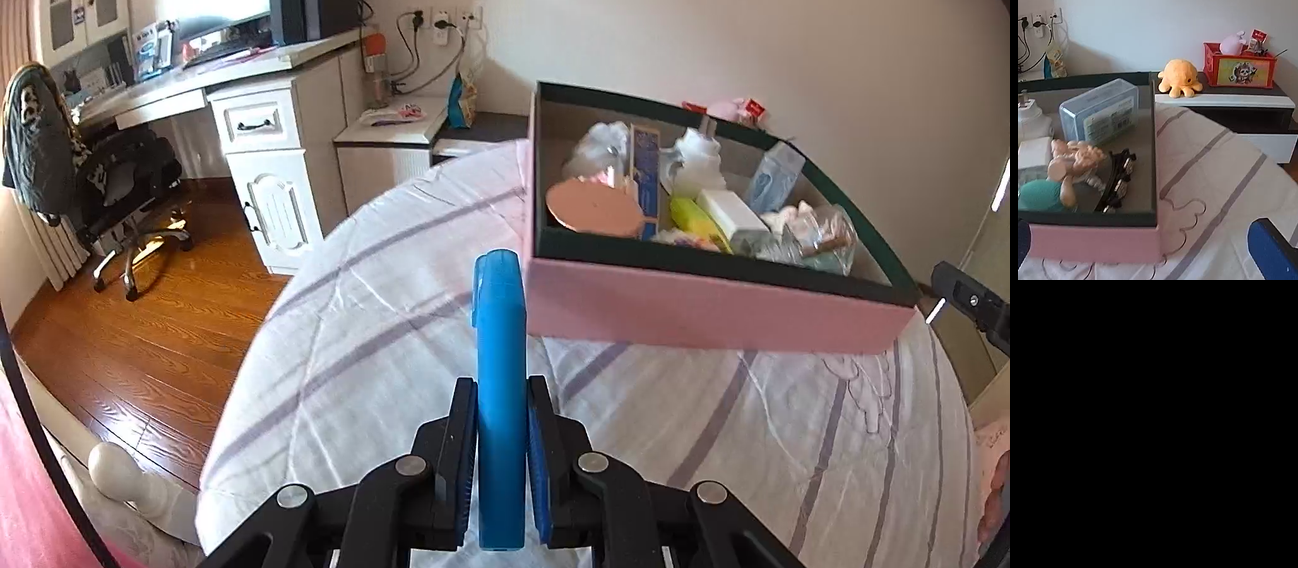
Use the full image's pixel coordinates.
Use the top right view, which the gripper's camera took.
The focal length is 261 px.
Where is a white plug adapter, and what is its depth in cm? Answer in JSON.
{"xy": [1026, 121], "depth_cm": 27.0}
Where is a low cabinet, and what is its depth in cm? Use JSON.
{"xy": [1244, 102], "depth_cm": 102.4}
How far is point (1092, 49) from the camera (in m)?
1.28
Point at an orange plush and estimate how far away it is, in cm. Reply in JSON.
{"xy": [1179, 77], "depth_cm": 105.7}
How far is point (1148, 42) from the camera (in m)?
1.25
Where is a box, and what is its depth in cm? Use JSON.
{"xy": [1058, 235], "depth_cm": 16.1}
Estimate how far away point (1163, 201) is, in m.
0.23
